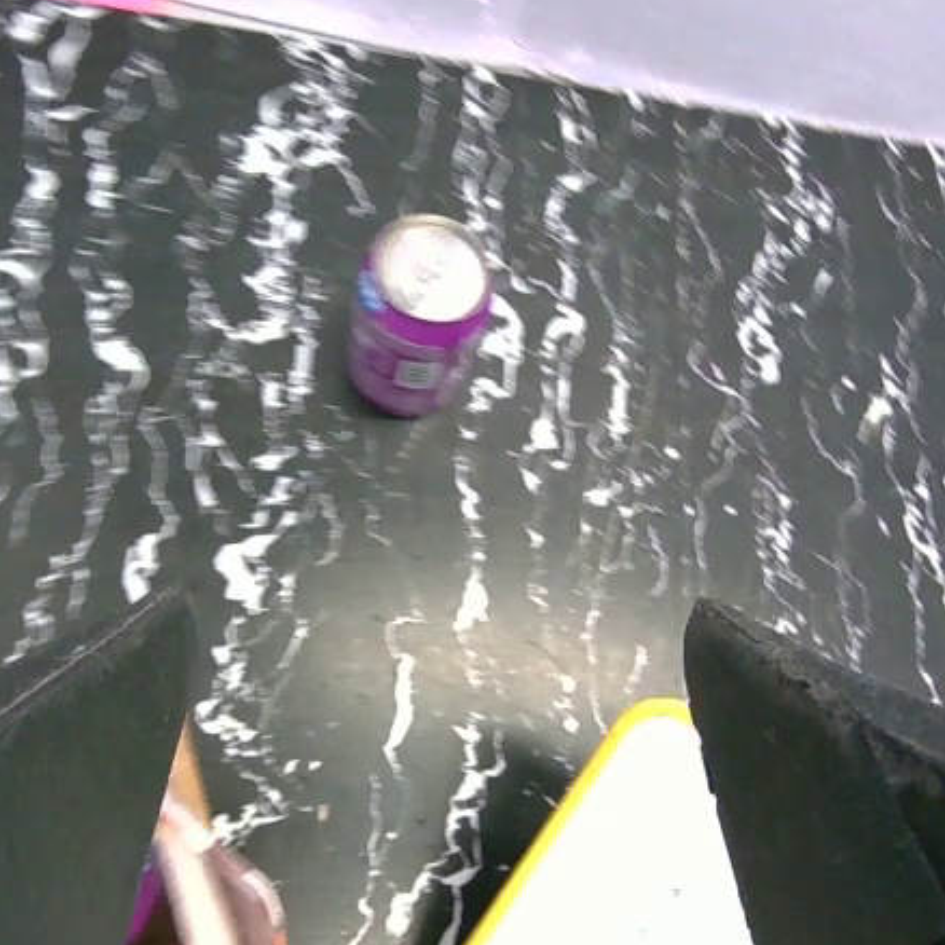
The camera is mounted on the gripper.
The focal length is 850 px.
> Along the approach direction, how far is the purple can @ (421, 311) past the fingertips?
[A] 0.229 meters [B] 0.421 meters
A
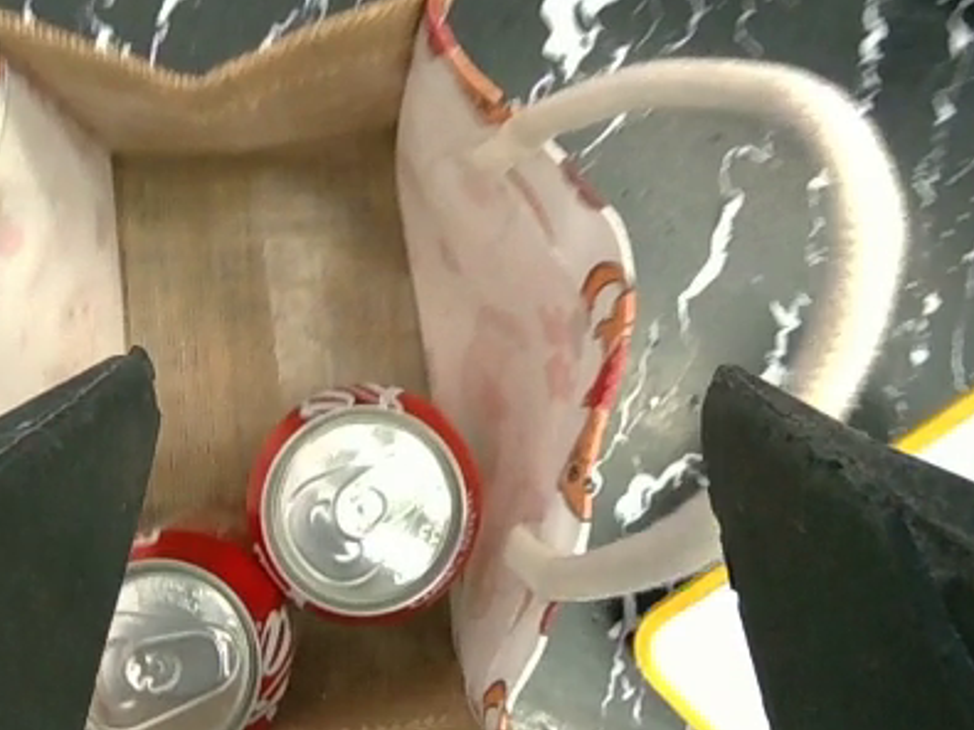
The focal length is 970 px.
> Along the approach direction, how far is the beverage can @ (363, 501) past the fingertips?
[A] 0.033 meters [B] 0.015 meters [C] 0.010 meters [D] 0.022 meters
A
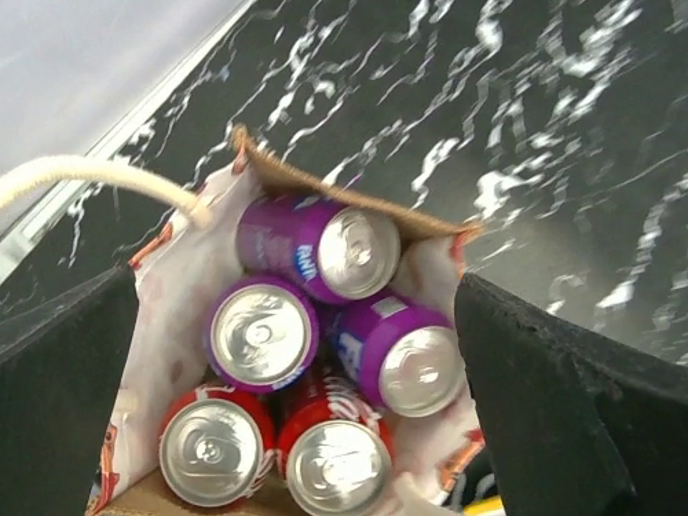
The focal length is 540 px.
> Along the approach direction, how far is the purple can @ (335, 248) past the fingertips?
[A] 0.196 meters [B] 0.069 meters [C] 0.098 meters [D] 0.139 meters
C
